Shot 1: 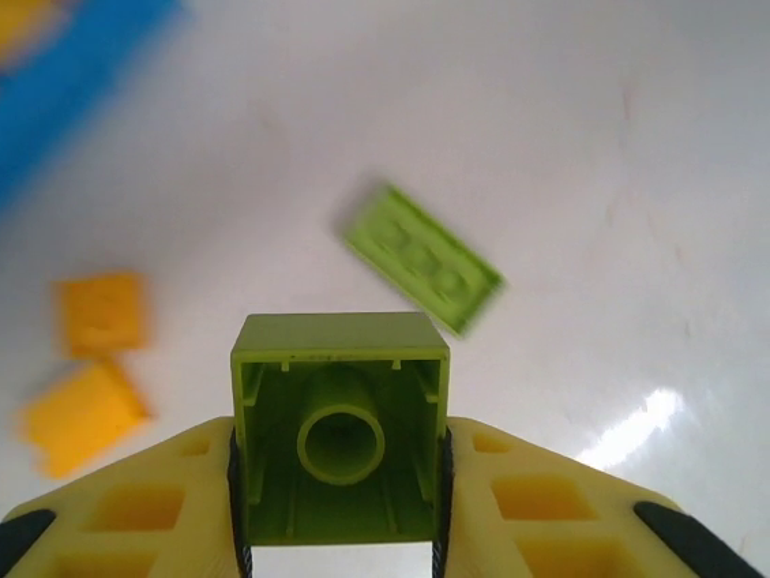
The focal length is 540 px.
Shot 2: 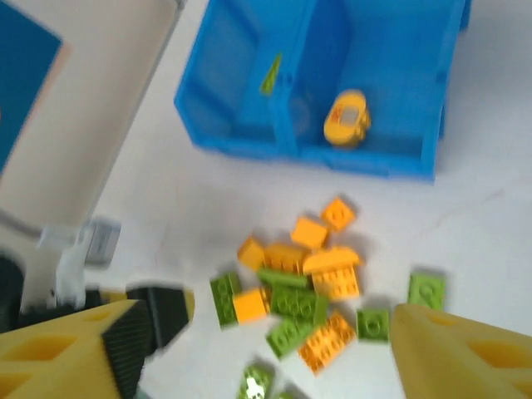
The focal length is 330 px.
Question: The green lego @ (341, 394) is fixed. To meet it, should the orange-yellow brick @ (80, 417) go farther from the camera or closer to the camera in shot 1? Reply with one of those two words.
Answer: Closer

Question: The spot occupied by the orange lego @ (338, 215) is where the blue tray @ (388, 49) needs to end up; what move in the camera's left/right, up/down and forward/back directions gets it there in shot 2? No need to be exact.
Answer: Left: 7 cm; down: 21 cm; back: 3 cm

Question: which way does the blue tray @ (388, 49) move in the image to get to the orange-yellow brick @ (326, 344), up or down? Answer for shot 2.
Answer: Down

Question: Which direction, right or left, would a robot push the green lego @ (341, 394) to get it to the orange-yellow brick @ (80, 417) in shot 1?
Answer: Left

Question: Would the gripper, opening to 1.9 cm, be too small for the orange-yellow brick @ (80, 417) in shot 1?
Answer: Yes

